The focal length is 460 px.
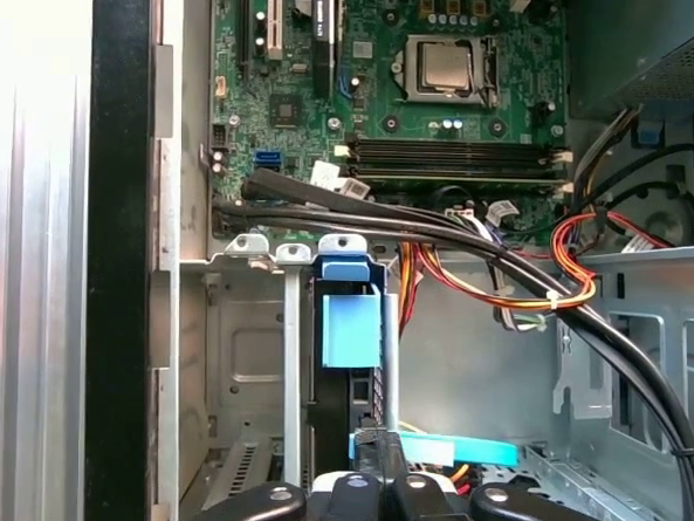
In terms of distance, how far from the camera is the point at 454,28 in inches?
12.56

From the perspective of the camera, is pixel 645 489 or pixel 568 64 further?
pixel 568 64

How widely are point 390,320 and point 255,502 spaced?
0.092 metres

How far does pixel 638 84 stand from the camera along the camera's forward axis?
0.915 ft

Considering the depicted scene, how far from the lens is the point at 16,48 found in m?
0.318

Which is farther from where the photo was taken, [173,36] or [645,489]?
[645,489]

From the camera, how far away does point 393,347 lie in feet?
0.578

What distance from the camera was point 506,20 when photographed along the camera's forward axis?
12.79 inches

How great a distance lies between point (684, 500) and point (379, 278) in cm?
16.8

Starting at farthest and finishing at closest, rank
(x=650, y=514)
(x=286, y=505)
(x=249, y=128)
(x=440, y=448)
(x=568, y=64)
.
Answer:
1. (x=568, y=64)
2. (x=249, y=128)
3. (x=650, y=514)
4. (x=440, y=448)
5. (x=286, y=505)

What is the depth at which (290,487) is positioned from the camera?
10.4 centimetres

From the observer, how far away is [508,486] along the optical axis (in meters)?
0.107

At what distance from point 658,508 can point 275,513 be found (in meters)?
0.238

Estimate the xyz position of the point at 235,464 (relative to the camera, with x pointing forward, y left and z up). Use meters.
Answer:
(0.265, 0.064, -0.118)

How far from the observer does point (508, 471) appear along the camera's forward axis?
0.294 metres

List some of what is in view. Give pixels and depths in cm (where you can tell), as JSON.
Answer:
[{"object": "pale blue ribbon cable", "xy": [455, 453]}, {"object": "silver drive cage", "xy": [252, 333], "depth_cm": 31.6}, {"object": "motherboard", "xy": [420, 122], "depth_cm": 31.7}, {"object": "disk", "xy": [350, 321], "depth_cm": 16.6}]

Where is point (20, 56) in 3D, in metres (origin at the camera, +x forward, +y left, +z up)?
(0.318, 0.224, 0.140)

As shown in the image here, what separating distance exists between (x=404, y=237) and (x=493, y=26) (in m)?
0.185
